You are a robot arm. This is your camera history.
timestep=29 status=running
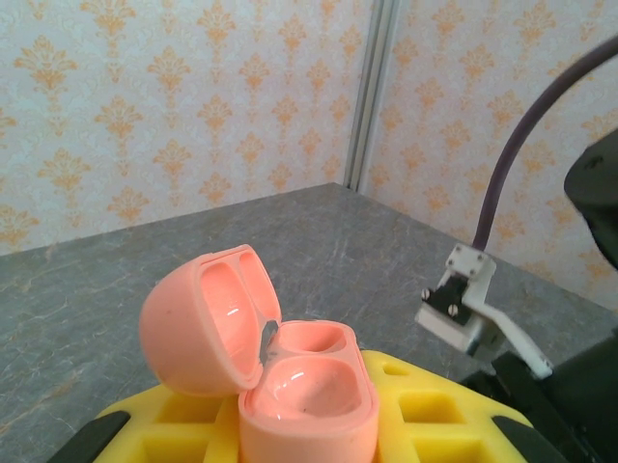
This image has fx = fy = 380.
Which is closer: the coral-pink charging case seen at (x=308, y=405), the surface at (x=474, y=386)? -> coral-pink charging case seen at (x=308, y=405)
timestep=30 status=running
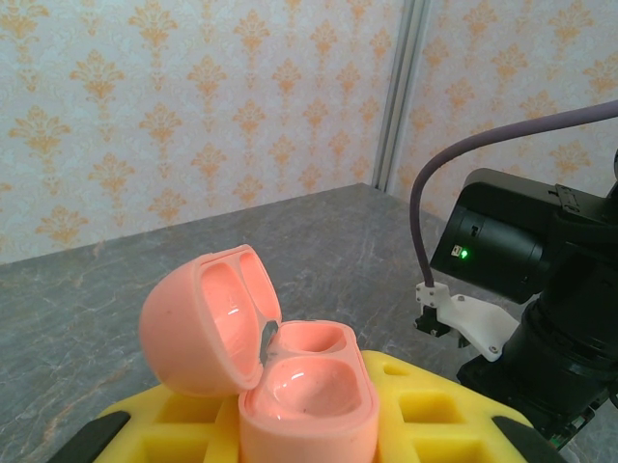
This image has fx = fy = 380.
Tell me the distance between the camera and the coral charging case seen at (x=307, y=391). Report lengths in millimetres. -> 67
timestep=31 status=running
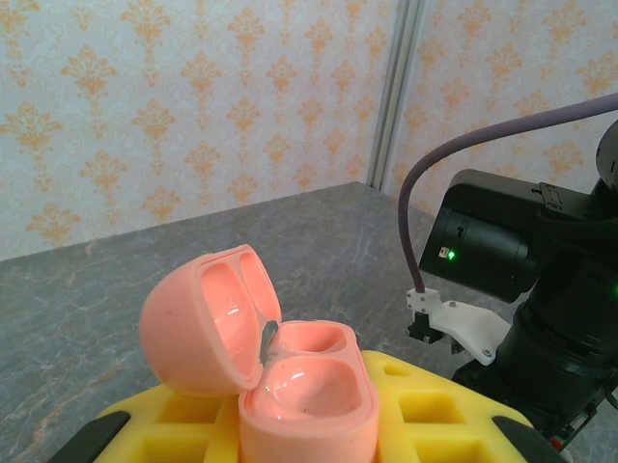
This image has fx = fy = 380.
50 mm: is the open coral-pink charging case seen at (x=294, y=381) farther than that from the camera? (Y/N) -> Y
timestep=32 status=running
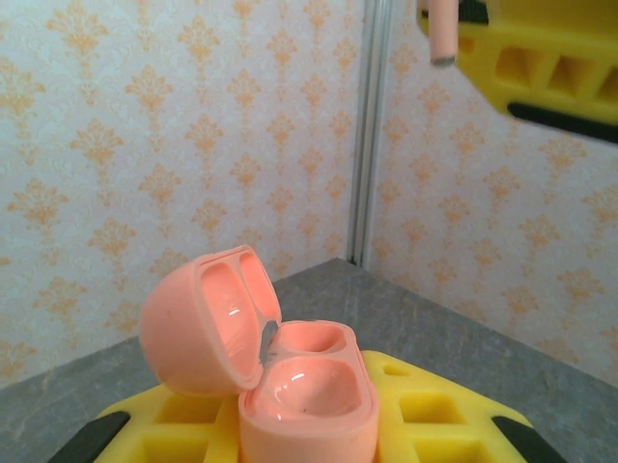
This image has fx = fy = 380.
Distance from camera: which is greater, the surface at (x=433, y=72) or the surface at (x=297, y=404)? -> surface at (x=433, y=72)
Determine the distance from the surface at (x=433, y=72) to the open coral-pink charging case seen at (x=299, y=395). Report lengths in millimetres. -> 691
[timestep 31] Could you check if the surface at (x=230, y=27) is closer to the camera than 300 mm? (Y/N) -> N
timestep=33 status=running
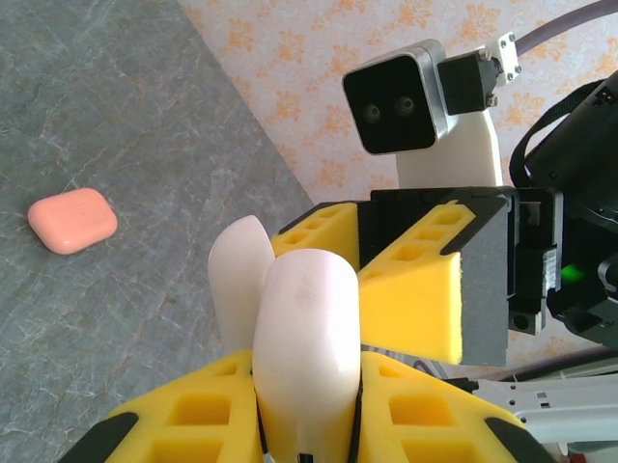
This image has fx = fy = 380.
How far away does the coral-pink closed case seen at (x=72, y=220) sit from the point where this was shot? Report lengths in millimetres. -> 284
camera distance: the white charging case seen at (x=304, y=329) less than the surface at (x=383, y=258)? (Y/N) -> Y
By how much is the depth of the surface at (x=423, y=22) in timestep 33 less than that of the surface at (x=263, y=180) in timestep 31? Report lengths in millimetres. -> 137
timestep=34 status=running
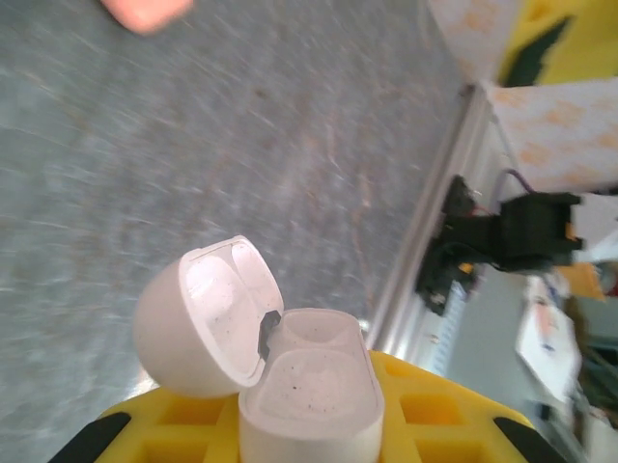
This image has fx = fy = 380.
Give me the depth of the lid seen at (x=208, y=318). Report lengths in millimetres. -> 64
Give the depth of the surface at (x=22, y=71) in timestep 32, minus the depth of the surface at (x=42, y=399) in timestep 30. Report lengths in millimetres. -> 75
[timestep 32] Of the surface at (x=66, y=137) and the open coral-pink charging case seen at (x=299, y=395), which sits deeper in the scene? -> surface at (x=66, y=137)
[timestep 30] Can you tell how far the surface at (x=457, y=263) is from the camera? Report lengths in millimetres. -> 226
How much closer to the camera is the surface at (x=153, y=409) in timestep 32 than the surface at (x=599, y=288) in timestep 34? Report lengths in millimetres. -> 708
